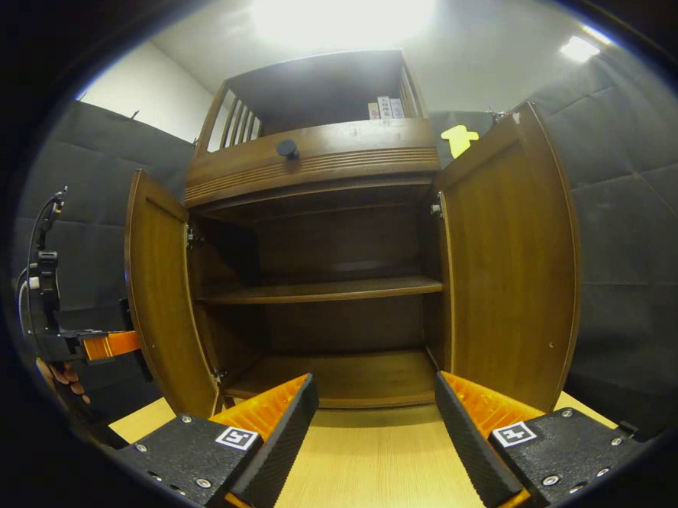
I need to know which is nearer the camera, the round knob near 287,148 or the surface at 380,220. the round knob near 287,148
I need to know which is nearer the camera, the surface at 495,332 or the brown double-door shoe cabinet near 320,159. the surface at 495,332
I need to know which is nearer the camera, the surface at 308,446 or the surface at 401,110. the surface at 308,446
I need to know which is nearer the camera, the surface at 439,144 or the surface at 430,162. the surface at 430,162
Please report the distance between the lens and the surface at 364,402. around 45.5 centimetres
